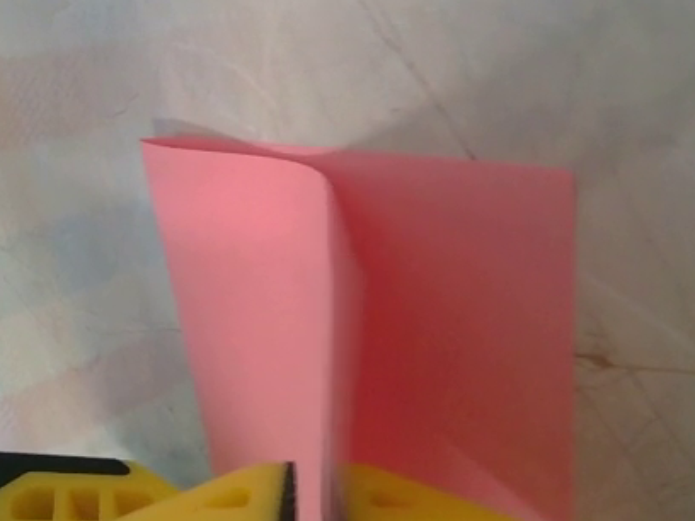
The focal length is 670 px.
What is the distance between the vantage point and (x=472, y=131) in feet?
0.27

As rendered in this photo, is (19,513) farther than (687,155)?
Yes

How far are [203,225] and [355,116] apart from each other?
0.171 feet

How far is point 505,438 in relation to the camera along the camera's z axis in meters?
0.10

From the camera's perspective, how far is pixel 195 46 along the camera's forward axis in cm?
11.9

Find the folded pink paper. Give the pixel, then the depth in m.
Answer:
(443, 293), 0.095 m

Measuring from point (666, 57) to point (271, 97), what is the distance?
61 mm

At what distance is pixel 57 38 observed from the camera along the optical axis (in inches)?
6.29

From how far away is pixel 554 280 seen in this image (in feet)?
0.27

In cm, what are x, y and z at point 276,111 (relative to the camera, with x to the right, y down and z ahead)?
(-1.2, -2.4, 10.8)

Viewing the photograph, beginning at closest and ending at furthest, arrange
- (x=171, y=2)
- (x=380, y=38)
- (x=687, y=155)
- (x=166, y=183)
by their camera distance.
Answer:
(x=687, y=155)
(x=380, y=38)
(x=171, y=2)
(x=166, y=183)

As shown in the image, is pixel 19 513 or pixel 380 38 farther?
pixel 19 513

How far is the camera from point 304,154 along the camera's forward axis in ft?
0.35

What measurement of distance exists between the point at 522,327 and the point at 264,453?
0.08 m

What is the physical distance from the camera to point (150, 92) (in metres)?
0.14

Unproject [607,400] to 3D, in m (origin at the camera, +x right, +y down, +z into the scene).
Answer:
(0.031, 0.017, 0.082)

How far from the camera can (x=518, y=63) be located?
0.08 meters

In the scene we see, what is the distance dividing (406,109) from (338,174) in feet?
0.06
